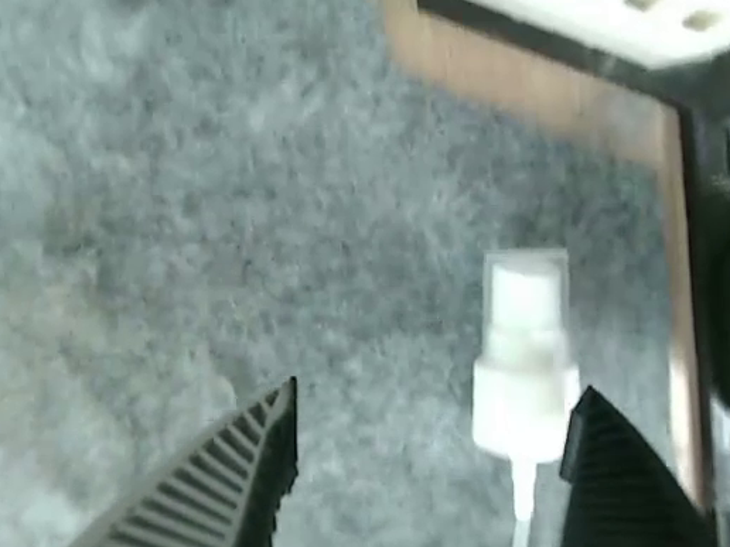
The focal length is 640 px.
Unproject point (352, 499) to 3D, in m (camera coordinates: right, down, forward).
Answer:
(-0.003, 0.057, 0.160)

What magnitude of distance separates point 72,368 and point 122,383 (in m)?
0.013

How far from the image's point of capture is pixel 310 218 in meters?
0.139

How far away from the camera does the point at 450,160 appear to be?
0.131m

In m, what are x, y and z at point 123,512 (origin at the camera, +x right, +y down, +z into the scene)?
(-0.033, 0.033, 0.088)

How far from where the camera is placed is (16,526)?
17.6 centimetres

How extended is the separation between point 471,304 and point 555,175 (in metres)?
0.032

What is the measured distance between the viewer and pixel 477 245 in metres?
0.136

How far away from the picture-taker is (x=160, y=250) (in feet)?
0.479

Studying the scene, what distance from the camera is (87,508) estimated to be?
6.73 inches

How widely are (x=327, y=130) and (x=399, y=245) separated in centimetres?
2.8

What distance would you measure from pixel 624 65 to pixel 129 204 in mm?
107

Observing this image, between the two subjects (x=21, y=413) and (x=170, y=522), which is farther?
(x=21, y=413)

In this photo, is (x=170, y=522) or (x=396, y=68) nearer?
(x=170, y=522)

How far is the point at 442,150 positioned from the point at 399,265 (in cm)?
2.6

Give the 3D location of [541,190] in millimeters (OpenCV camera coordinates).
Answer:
(36, -17, 131)

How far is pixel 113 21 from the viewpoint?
0.432 feet

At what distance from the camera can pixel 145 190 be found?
5.60 inches

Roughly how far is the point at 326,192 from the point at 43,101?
0.209ft

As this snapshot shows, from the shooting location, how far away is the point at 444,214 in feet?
0.440

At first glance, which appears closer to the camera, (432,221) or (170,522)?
(170,522)
